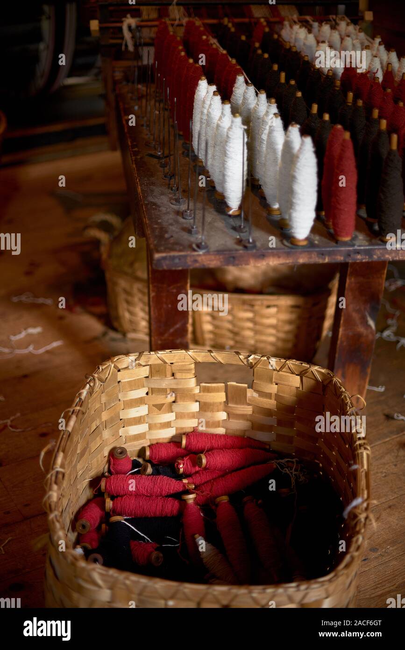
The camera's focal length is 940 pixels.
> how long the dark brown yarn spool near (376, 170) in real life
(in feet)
0.5 feet.
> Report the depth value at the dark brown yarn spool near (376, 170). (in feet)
5.0 feet.
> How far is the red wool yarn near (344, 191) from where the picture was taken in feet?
4.8 feet.
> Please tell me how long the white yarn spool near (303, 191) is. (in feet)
0.6 feet.
